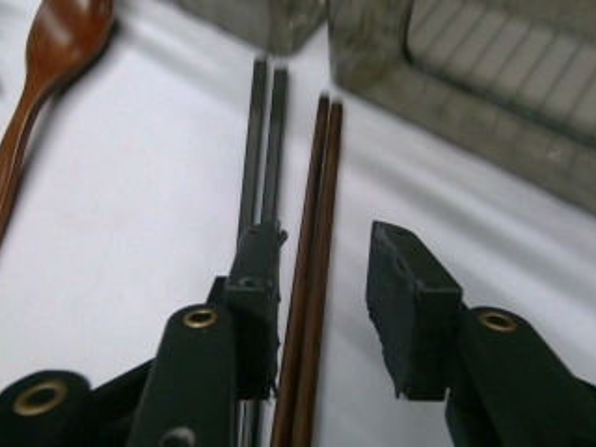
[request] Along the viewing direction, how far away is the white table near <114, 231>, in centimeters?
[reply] 15.5 centimeters
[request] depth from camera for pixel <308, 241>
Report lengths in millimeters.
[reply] 144 millimeters
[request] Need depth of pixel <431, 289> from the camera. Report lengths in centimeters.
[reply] 6.8 centimeters
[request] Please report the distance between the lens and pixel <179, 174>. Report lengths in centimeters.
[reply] 16.2 centimeters
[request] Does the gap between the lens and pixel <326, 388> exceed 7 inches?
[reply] No
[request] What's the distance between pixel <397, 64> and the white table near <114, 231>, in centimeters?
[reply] 12.1 centimeters
